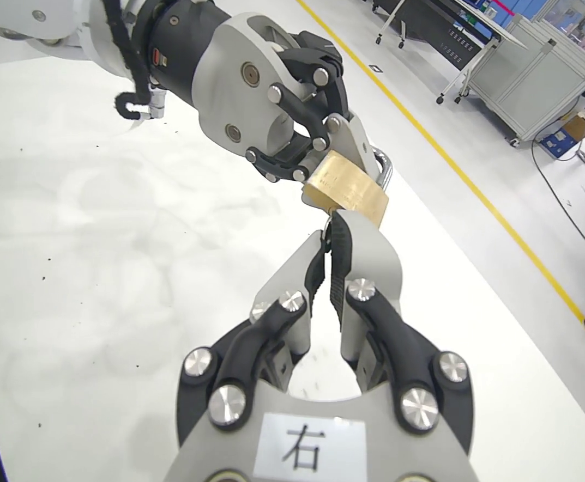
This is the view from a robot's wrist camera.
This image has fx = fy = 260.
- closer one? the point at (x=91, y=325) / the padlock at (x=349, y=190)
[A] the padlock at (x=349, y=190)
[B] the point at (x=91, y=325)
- A
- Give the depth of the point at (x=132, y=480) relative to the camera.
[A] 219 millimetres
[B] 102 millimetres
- A
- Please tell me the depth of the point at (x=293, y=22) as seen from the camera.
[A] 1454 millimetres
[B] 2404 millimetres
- B
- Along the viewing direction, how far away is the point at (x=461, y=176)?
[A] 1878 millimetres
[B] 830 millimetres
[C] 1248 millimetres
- A
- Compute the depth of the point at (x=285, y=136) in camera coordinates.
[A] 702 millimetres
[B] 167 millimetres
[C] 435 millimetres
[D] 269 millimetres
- B
